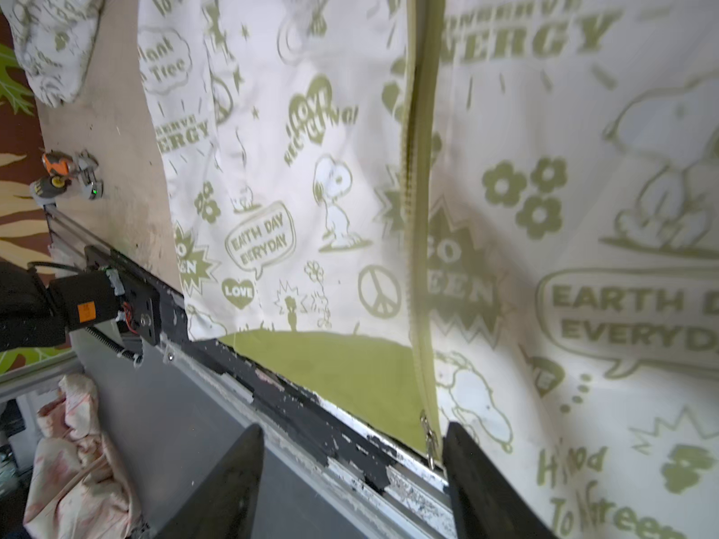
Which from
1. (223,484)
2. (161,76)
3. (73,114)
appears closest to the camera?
(223,484)

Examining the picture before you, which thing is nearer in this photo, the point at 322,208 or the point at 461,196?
the point at 461,196

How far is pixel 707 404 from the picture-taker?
111mm

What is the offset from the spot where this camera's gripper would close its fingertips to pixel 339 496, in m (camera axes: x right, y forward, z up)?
(-0.014, 0.141, -0.114)

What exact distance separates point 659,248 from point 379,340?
0.13m

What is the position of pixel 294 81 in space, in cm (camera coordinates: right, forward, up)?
(-3.7, 17.2, 10.1)

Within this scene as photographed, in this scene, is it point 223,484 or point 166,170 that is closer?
point 223,484

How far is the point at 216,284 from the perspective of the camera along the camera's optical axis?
0.25 meters

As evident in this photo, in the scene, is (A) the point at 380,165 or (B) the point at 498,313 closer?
(B) the point at 498,313

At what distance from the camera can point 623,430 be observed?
4.97 inches

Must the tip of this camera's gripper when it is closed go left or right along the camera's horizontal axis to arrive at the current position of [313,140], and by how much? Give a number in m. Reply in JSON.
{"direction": "left", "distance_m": 0.025}

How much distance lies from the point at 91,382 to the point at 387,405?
0.67 m

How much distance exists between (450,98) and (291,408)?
236 mm

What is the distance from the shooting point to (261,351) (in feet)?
0.83

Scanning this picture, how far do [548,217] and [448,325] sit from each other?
5.8cm

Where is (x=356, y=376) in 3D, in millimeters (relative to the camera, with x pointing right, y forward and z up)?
(-2, 203, -67)

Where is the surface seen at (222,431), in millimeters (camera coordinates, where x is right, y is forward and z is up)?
(-149, 324, -163)

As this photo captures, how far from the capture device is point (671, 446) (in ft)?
0.39

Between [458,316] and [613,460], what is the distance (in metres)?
0.08

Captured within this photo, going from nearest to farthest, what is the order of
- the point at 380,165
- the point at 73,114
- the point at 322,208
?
the point at 380,165
the point at 322,208
the point at 73,114

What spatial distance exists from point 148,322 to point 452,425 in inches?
15.11

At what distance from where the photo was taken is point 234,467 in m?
0.07

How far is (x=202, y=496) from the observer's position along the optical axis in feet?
0.21

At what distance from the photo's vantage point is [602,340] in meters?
0.12

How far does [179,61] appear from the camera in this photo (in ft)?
0.71

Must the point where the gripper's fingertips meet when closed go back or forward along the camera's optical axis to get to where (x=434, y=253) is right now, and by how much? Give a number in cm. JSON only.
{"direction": "forward", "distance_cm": 4.1}

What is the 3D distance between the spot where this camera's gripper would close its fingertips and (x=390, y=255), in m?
0.09
